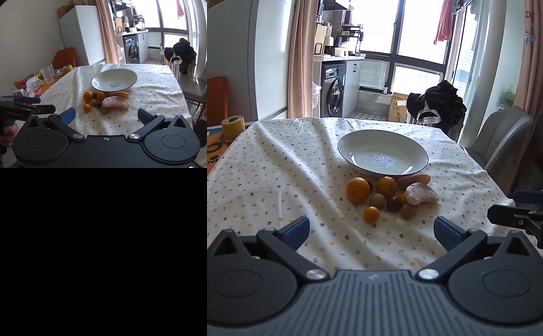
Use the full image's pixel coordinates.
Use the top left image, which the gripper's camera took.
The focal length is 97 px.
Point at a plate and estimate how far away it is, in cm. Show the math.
Position in the image: (135, 76)
Edge pixels: (91, 82), (137, 77)
Size in pixels = sqrt((137 - 91)**2 + (82 - 77)**2) = 46 px
True size ~ 20.4 cm
Distance from the camera = focal length * true size / size in pixels = 97 * 20.4 / 46 = 43.0 cm
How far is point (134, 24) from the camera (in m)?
2.41
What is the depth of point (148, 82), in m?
0.41
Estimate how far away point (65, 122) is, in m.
0.10
